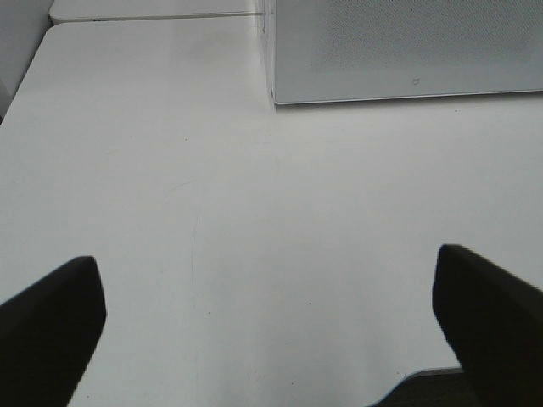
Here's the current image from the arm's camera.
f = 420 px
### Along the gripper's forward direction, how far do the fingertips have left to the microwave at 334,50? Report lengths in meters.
Around 0.406 m.

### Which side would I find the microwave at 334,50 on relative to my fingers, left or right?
Right.

